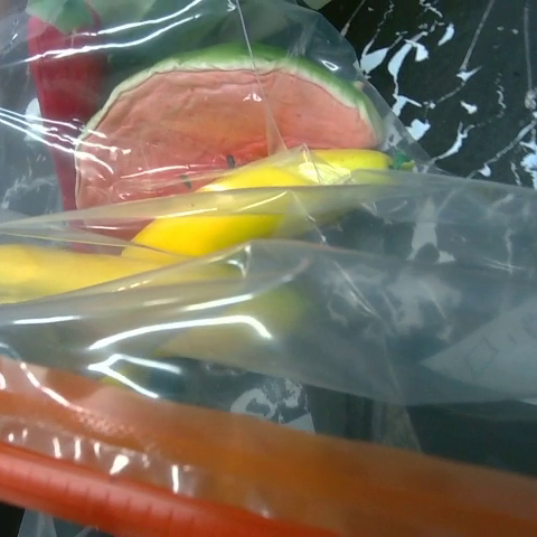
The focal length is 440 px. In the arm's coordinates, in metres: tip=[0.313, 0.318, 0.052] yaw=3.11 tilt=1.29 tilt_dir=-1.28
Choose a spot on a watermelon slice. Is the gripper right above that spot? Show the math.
Watermelon slice: at (192, 114)
Spot straight below the gripper: (252, 331)
Gap right in the image: about 0.013 m, ignoring height (the point only appears left of the landing spot because of the viewpoint)
Gap up in the image: about 0.071 m
Image right, in the arm's axes = (cos(yaw), sin(yaw)) = (cos(3.11), sin(3.11)) = (-1.000, 0.032)
Image up, in the arm's axes = (-sin(yaw), cos(yaw)) = (-0.032, -1.000)
Move = gap right * image right + gap up * image up = 0.013 * (-1.000, 0.032) + 0.071 * (-0.032, -1.000) = (-0.015, -0.071) m
Goal = tip + move = (0.313, 0.318) + (-0.015, -0.071) = (0.298, 0.247) m
Length of the move = sqrt((-0.015)^2 + (-0.071)^2) = 0.073 m
Lined up (within 0.02 m)? 0.073 >= 0.02, so no
